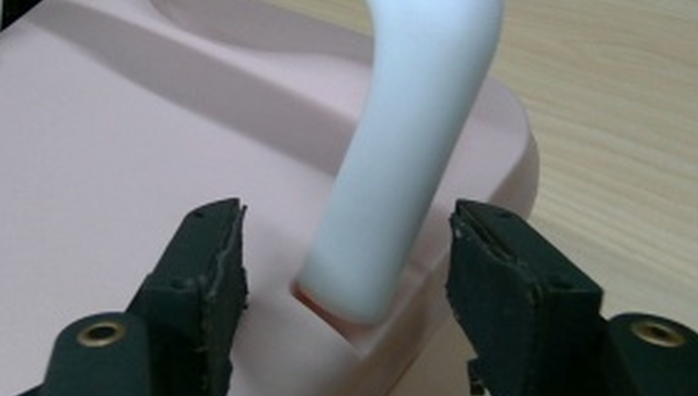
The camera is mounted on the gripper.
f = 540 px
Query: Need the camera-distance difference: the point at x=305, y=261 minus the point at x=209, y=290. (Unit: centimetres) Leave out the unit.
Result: 3.1
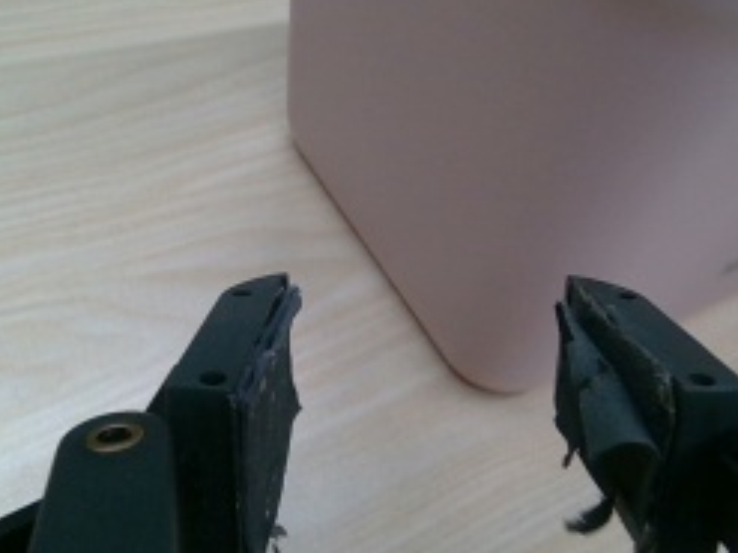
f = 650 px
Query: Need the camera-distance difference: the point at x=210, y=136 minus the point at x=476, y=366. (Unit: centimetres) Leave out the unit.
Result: 6.8
